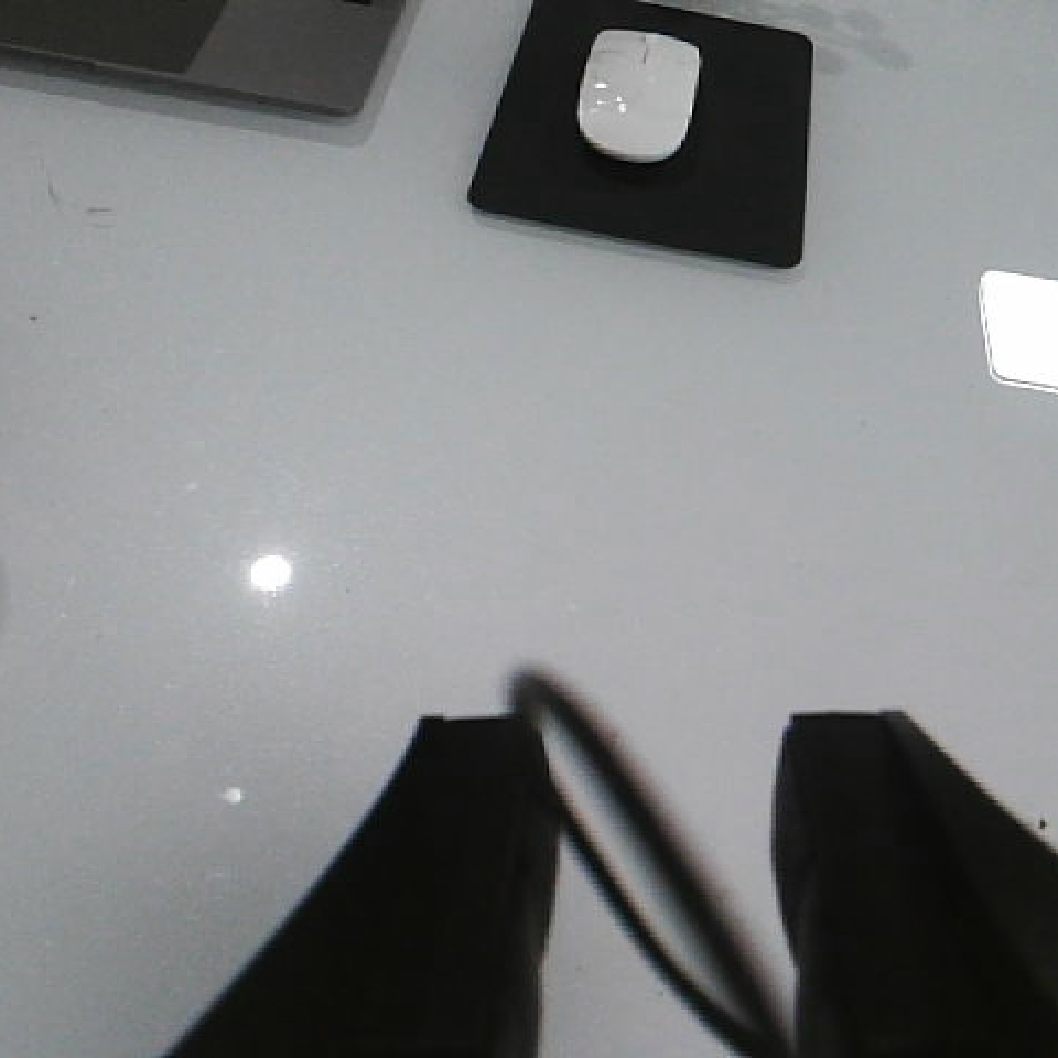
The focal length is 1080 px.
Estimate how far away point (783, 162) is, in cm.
57.4
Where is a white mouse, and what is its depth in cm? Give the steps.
Pixel: (638, 76)
Opposite edges: (580, 87), (693, 106)
Span in pixels = √((693 - 580)² + (106 - 87)²) = 115 px
Real span ≈ 5.8 cm
Depth = focal length · real span / span in pixels = 1080 · 5.8 / 115 = 54.5 cm
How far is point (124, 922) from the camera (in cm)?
31.9
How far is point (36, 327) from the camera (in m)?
0.44
